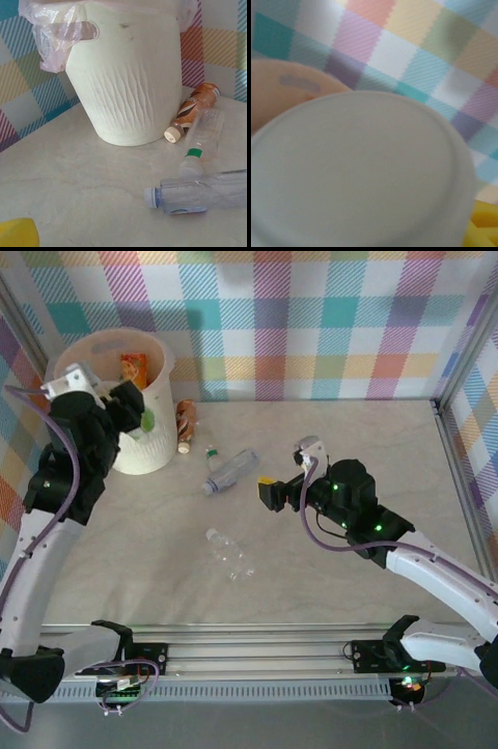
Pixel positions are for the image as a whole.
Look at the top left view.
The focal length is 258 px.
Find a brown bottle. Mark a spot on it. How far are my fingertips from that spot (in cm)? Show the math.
Where the fingertips would meet: at (165, 230), depth ≈ 9.3 cm
Brown bottle: at (192, 106), depth ≈ 55.2 cm
Forward = object depth - fingertip depth = 55.2 - 9.3 = 45.9 cm
Right of the fingertips ≈ 6.6 cm
Down from the fingertips ≈ -9.4 cm
Total distance = sqrt(forward^2 + right^2 + down^2) = sqrt(45.9^2 + 6.6^2 + (-9.4)^2) = 47.3 cm
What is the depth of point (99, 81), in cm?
45.2
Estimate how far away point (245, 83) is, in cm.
60.0
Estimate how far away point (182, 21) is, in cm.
47.7
